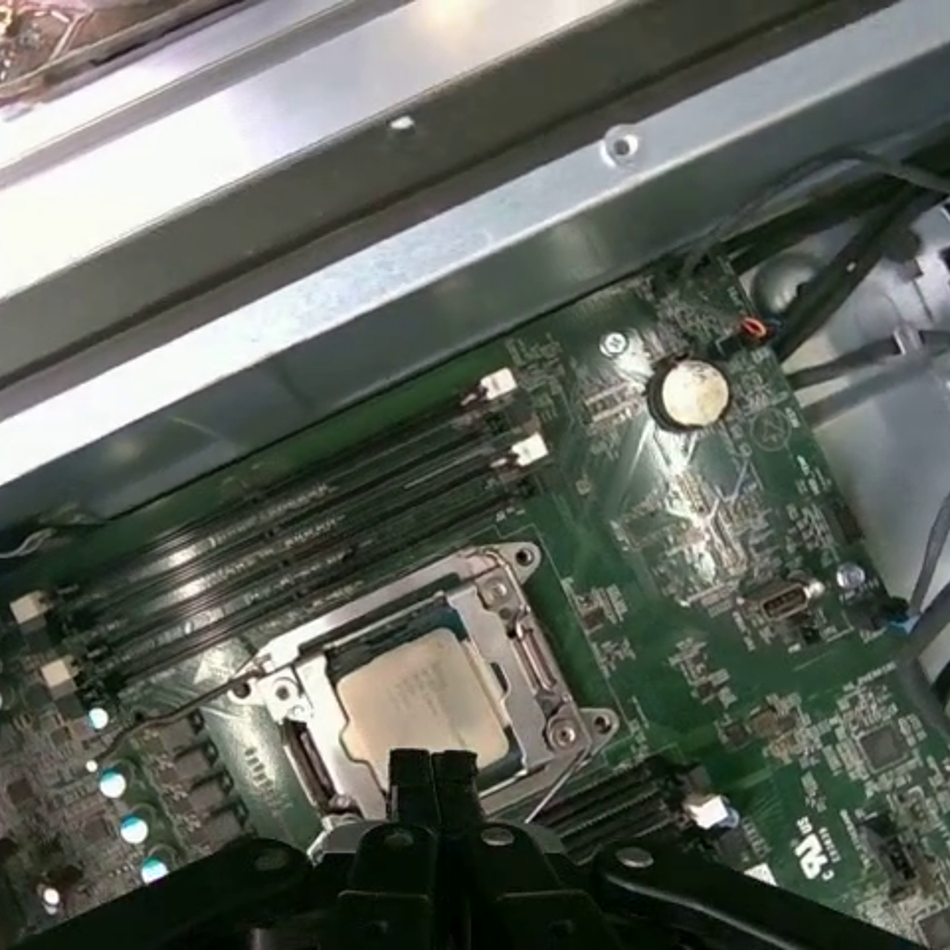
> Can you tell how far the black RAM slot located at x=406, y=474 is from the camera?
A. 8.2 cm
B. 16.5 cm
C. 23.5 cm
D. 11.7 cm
C
